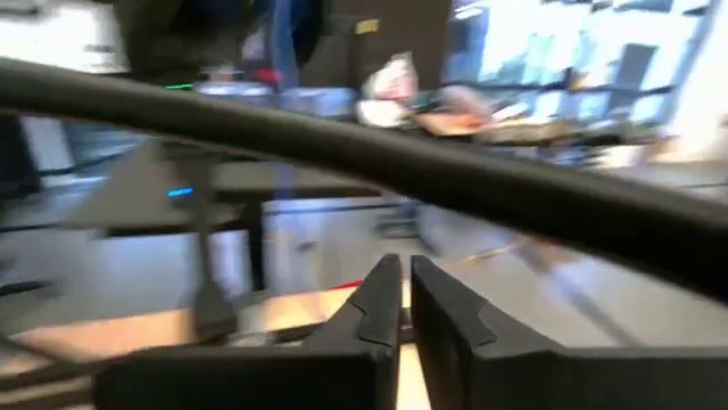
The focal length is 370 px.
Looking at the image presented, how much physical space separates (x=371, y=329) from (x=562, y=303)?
2.359m

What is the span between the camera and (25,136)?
91.63 inches

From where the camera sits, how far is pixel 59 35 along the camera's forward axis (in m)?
2.128

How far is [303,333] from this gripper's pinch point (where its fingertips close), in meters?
0.650

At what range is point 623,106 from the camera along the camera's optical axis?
161.55 inches

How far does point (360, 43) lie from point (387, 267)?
3219mm

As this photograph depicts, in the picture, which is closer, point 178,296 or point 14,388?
point 14,388

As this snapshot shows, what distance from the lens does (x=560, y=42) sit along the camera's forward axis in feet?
11.748

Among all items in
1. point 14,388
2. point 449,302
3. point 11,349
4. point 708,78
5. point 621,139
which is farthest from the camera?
point 708,78

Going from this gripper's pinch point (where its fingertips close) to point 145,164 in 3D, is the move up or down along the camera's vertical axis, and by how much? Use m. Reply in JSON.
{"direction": "up", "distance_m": 0.138}

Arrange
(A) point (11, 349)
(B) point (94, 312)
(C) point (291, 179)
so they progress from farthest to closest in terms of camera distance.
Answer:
(B) point (94, 312), (C) point (291, 179), (A) point (11, 349)

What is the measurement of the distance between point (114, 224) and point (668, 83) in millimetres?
5295

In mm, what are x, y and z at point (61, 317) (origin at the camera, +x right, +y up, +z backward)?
(-1415, -507, -1663)

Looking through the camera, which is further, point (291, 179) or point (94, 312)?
point (94, 312)

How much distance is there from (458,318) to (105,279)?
2.366 metres

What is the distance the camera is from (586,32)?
3597 mm

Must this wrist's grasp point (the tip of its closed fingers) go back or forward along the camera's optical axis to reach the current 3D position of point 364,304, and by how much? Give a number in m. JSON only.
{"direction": "back", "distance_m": 0.037}

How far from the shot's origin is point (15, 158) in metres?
2.246

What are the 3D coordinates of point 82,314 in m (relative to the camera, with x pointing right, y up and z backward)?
(-1.342, -0.505, -1.689)

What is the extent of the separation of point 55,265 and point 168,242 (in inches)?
22.04

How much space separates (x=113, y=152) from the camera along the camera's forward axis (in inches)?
113.60

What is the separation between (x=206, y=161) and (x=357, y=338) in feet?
1.852

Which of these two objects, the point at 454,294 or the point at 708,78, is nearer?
the point at 454,294

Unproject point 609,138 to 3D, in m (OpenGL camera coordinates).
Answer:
(1.562, 0.445, -2.390)

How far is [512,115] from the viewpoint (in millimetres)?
2236

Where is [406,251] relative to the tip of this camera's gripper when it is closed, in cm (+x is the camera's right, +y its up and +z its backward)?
(22.6, -27.8, -232.7)

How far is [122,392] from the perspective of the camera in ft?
0.118
